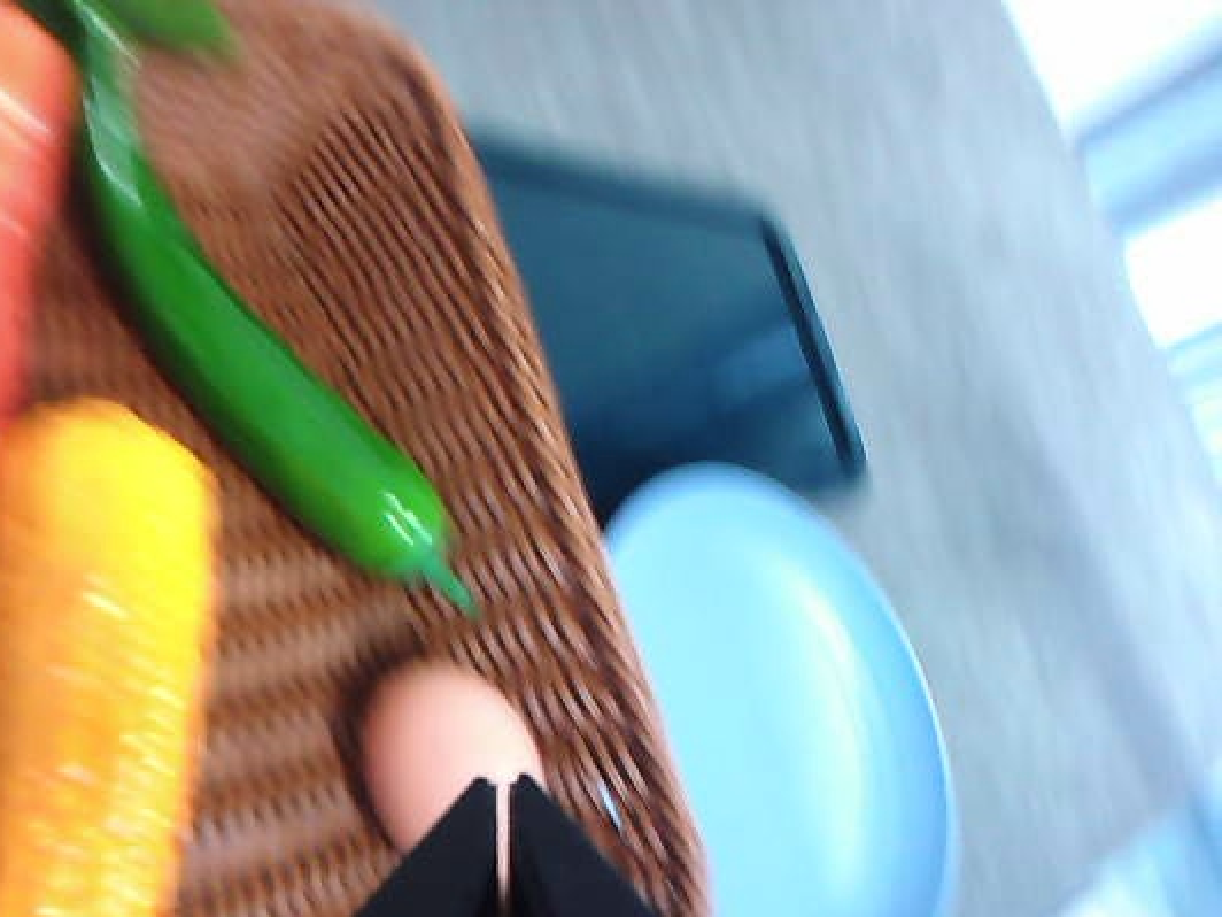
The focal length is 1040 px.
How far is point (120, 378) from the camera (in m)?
0.275
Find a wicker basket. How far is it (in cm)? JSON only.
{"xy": [315, 159], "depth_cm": 32.3}
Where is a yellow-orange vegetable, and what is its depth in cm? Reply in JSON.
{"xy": [81, 672], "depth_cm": 20.2}
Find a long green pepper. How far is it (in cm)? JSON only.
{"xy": [299, 437], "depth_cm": 27.1}
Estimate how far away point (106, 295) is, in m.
0.278
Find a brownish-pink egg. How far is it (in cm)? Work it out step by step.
Location: (437, 734)
Edge pixels: (366, 778), (512, 705)
Size in the image = sqrt((512 - 366)^2 + (778 - 705)^2) = 163 px
Physical size: about 4.2 cm
Distance = focal length * physical size / size in the image = 1040 * 4.2 / 163 = 26.8 cm
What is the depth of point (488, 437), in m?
0.299
